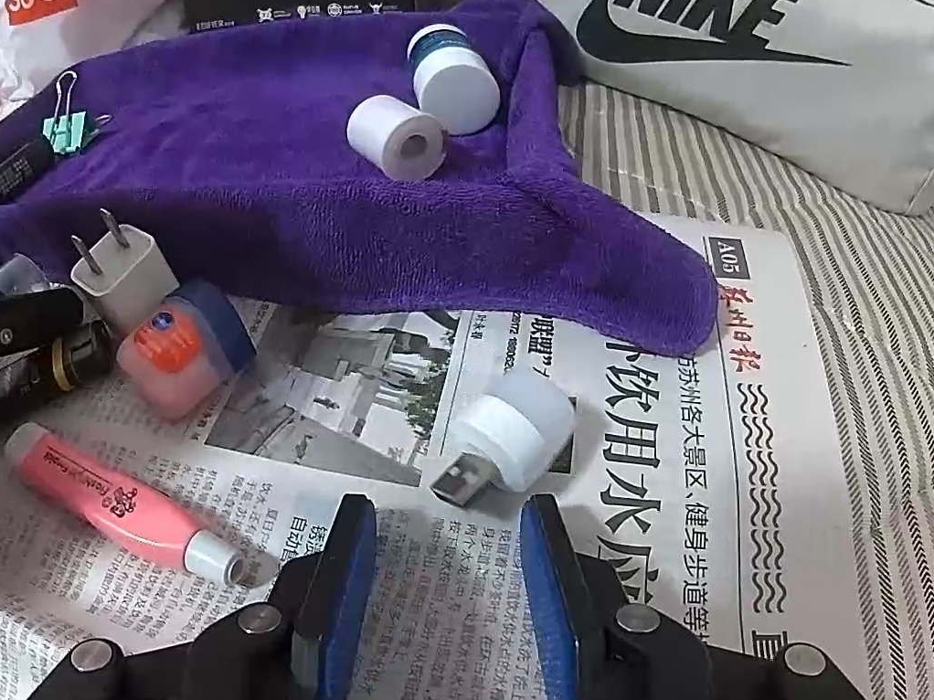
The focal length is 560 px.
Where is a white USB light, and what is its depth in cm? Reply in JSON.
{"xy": [511, 429], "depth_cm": 11.2}
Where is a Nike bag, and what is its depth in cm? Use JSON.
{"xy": [758, 5], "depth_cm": 19.5}
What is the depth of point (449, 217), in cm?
14.9
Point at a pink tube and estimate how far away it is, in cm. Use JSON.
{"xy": [109, 498], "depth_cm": 11.8}
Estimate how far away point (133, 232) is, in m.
0.158
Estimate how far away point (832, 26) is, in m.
0.178
